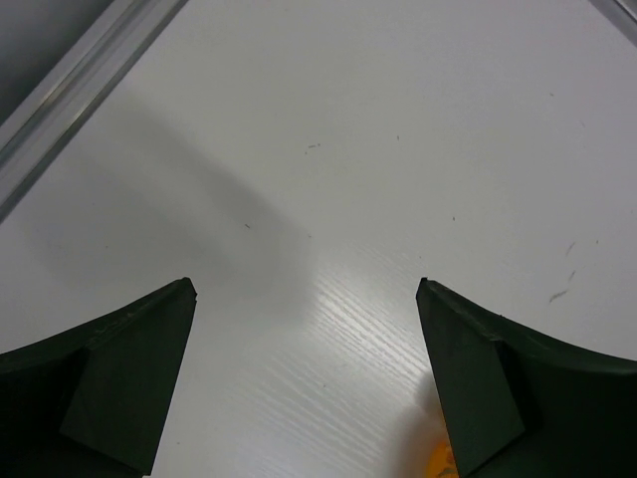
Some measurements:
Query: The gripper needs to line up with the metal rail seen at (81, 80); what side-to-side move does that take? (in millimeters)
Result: left 150
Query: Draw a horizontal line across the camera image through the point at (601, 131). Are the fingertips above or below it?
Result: below
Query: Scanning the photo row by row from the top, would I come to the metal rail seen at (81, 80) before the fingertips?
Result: yes
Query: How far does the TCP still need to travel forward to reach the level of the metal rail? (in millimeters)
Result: 162
